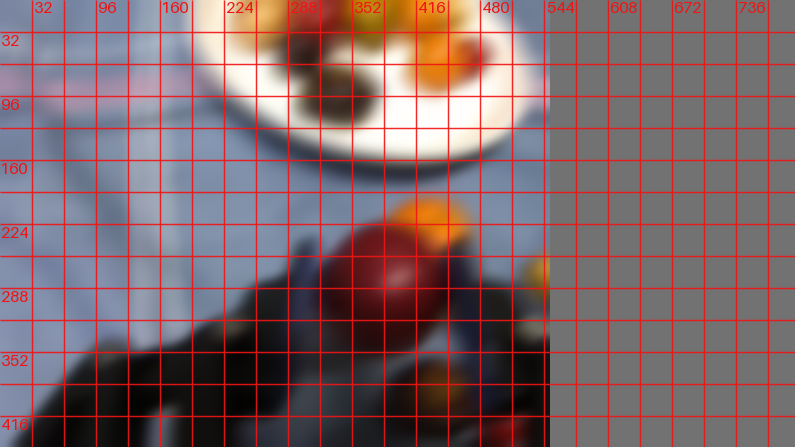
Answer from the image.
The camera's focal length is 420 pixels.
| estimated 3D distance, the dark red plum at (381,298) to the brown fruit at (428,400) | 8.7 cm. |
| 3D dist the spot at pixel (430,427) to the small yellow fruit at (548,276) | 10.8 cm. |
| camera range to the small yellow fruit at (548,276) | 19.0 cm. |
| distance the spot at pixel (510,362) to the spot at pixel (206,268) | 15.7 cm. |
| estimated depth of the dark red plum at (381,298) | 10.4 cm. |
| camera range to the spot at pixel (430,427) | 15.4 cm. |
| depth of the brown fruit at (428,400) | 15.8 cm. |
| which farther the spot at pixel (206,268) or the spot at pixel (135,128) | The spot at pixel (135,128). |
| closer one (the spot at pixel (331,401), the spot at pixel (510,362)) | The spot at pixel (510,362). |
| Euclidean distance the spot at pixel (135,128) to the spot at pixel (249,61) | 8.9 cm. |
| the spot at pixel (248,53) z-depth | 26.7 cm. |
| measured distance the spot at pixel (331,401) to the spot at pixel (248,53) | 21.9 cm. |
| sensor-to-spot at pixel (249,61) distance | 26.3 cm. |
